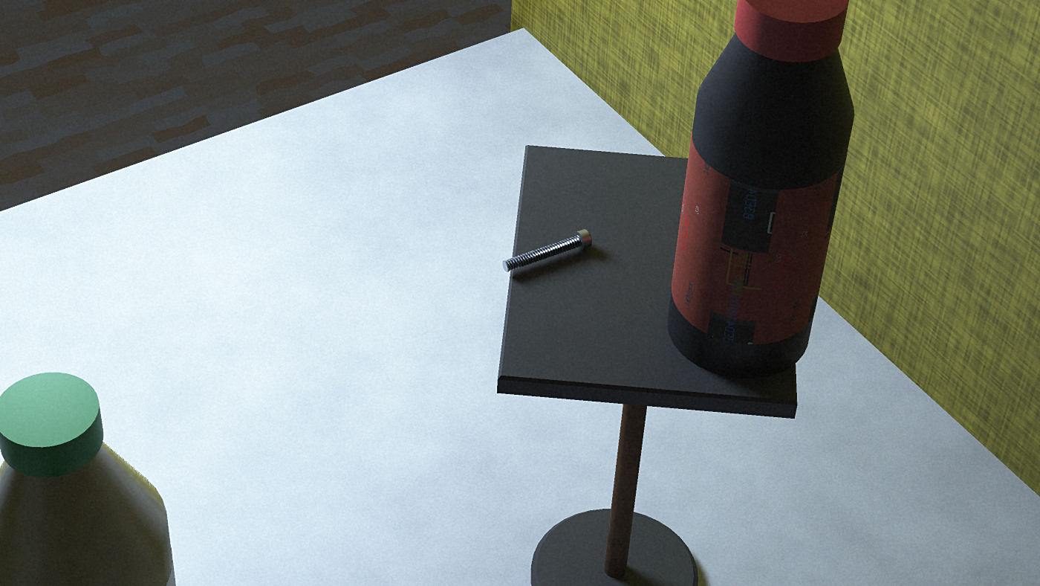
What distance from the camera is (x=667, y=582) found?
29.07 inches

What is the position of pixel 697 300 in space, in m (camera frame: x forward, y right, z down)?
(0.585, 0.054, 0.002)

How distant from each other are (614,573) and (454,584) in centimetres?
6.2

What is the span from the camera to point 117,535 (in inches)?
22.72

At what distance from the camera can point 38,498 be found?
1.851 ft

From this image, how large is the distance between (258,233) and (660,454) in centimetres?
22.0

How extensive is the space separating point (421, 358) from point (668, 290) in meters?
0.228

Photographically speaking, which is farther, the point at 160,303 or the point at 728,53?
the point at 160,303

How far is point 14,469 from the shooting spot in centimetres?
56.5

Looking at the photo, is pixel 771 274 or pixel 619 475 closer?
pixel 771 274

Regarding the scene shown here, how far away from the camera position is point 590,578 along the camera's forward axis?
73.8 cm

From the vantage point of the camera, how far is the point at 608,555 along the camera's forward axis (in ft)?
2.405

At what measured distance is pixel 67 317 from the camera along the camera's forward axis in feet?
2.760

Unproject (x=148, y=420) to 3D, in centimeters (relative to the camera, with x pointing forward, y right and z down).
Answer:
(79.9, -15.4, 5.3)

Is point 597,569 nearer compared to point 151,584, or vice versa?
point 151,584

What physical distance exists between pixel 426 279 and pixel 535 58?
0.179 metres

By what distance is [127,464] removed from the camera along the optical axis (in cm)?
59.4
